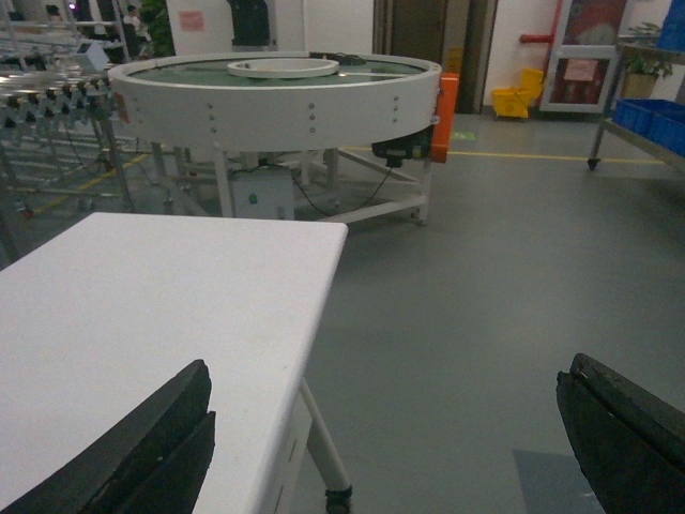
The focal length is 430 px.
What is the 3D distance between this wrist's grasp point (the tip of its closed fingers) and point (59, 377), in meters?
0.47

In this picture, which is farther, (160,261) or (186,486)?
(160,261)

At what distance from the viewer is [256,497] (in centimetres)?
33.6

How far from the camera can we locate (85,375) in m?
0.45

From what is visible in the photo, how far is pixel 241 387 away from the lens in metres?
0.43

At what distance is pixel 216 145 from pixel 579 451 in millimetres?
1712

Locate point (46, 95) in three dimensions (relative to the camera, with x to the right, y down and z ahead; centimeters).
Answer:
(-130.9, -74.1, 185.1)

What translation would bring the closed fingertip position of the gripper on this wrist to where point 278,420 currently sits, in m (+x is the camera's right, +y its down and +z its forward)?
(-0.076, 0.116, 0.297)

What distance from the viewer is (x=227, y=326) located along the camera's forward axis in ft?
1.70

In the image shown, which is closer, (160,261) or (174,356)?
(174,356)

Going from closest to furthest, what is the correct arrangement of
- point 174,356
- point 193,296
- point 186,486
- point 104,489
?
point 104,489 < point 186,486 < point 174,356 < point 193,296

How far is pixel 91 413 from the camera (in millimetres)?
404

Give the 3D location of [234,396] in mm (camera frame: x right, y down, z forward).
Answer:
(-114, 125, 421)

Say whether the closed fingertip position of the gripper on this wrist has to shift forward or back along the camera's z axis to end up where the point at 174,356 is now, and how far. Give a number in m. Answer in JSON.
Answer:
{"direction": "forward", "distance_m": 0.374}

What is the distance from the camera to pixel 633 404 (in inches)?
3.17

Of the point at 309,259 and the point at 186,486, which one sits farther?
the point at 309,259

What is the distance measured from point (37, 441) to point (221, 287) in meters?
0.27

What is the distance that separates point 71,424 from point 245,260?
31.5 cm

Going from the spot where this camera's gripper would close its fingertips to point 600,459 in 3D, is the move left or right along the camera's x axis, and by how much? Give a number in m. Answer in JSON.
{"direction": "right", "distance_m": 0.044}

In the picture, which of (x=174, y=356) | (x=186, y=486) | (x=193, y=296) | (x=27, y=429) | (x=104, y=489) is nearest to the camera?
(x=104, y=489)

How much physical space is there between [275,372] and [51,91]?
2.08 meters

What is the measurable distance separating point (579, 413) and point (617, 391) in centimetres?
1.6

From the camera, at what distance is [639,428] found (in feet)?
0.26

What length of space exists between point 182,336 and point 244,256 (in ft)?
0.63

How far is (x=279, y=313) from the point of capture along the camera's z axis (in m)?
0.54

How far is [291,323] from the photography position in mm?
521

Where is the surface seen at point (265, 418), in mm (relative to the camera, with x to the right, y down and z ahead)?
(-79, 137, 397)
